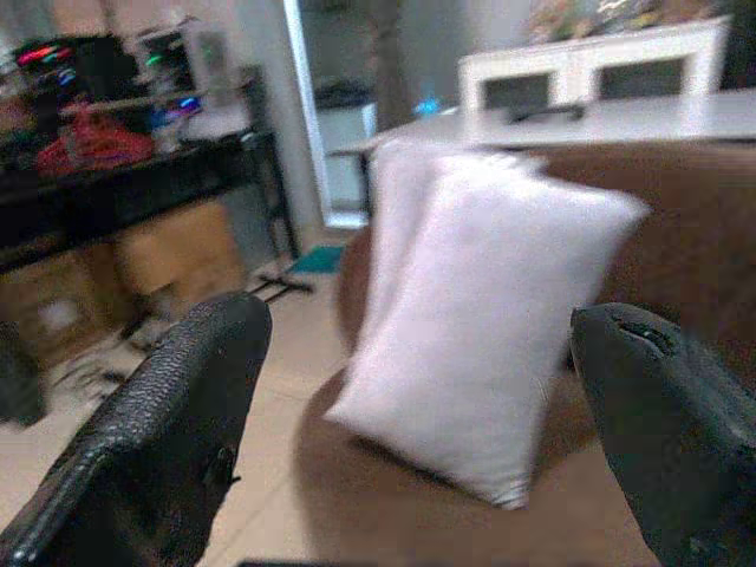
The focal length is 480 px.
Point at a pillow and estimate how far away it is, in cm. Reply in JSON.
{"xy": [515, 247], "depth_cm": 57.9}
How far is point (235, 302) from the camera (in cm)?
9.6
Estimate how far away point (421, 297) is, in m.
0.618
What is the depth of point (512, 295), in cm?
56.9
